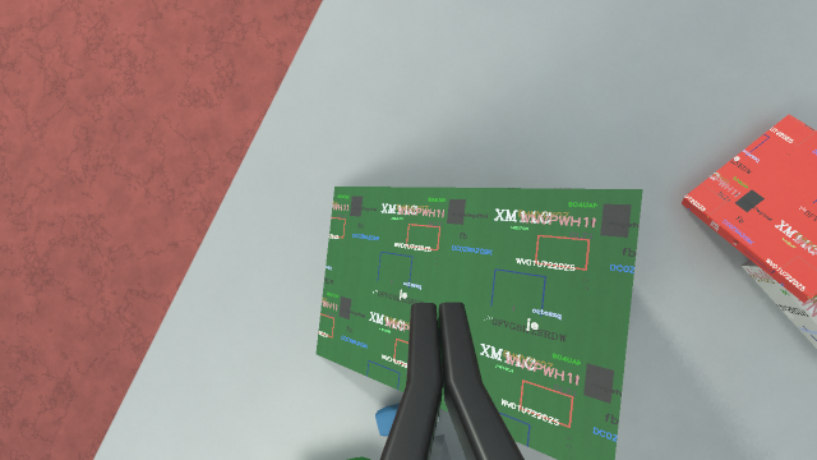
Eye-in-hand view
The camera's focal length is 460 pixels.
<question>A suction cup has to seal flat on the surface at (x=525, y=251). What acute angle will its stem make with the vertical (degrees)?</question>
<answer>About 35°</answer>
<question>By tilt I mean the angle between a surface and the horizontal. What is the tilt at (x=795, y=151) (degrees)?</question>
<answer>About 24°</answer>
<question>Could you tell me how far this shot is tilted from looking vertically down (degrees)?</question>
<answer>About 8°</answer>
